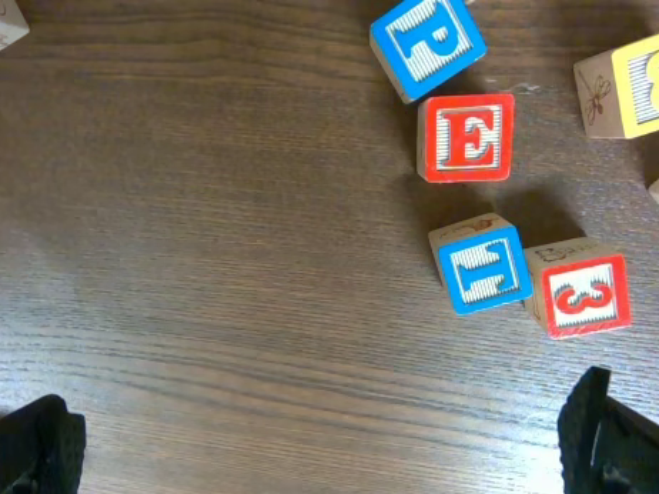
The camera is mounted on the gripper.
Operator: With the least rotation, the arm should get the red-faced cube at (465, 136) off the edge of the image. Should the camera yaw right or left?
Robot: left
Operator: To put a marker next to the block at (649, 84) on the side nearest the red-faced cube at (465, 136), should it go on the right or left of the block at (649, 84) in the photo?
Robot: left
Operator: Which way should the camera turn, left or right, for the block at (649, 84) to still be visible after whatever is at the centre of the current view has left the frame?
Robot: right
